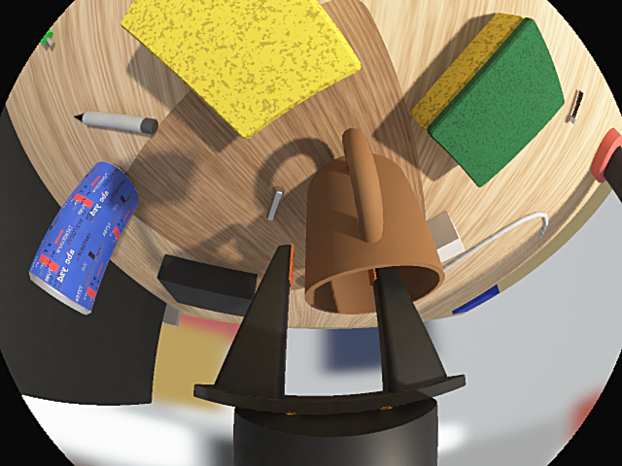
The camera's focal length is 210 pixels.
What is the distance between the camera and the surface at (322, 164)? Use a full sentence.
Measured from the camera, the surface at (322, 164) is 13.5 cm away.
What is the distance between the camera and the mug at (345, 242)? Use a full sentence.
Measured from the camera, the mug at (345, 242) is 9.2 cm away.
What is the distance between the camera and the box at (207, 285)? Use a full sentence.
Measured from the camera, the box at (207, 285) is 23.9 cm away.
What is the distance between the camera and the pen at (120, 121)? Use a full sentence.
Measured from the camera, the pen at (120, 121) is 8.2 cm away.
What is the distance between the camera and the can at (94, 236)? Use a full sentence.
Measured from the camera, the can at (94, 236) is 9.2 cm away.
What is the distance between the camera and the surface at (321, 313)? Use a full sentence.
Measured from the camera, the surface at (321, 313) is 43.9 cm away.
